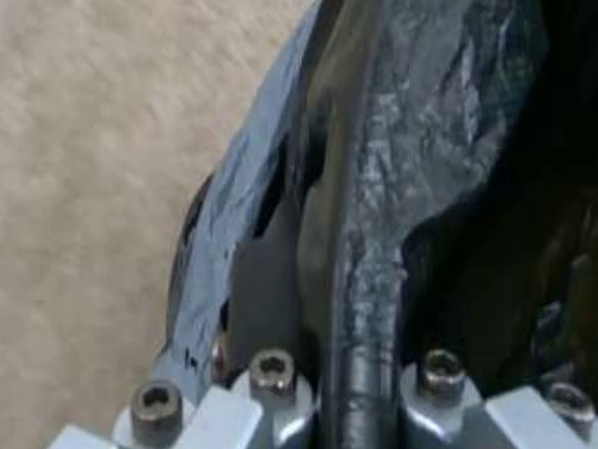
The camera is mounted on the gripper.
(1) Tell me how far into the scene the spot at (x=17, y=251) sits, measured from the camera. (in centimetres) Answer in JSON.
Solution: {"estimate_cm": 34.2}
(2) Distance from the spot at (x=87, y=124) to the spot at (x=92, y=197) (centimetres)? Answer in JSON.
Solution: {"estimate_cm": 4.3}
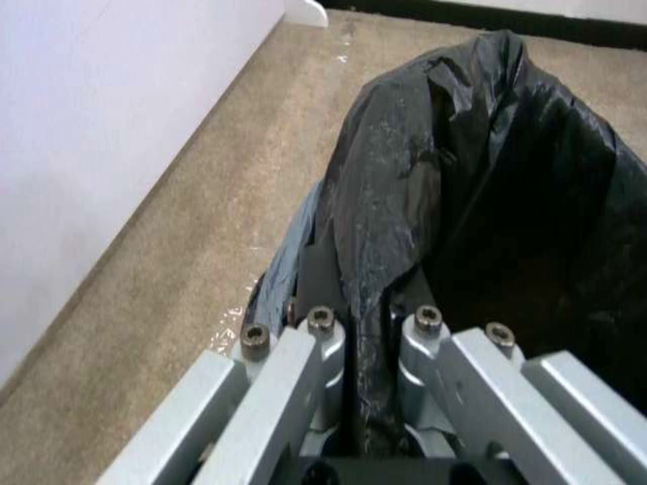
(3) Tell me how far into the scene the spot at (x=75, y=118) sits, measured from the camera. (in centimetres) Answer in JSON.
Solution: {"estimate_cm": 41.0}
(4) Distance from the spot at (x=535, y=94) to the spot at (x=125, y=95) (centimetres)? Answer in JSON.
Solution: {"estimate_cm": 51.9}
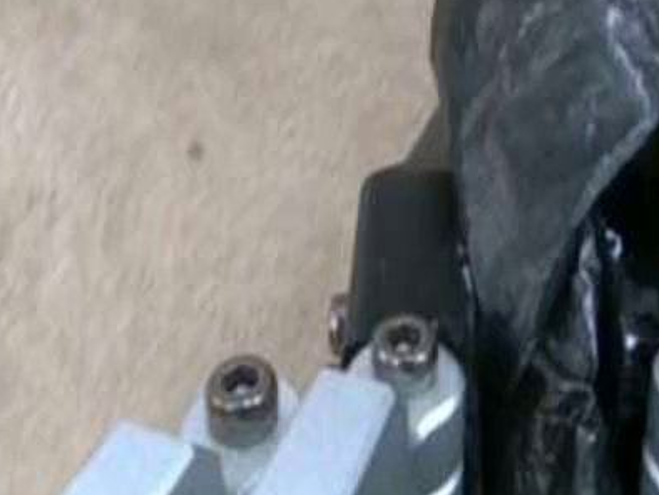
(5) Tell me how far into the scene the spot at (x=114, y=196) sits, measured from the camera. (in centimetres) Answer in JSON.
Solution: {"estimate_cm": 39.0}
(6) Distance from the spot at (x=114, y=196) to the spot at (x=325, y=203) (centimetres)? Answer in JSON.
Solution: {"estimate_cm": 9.8}
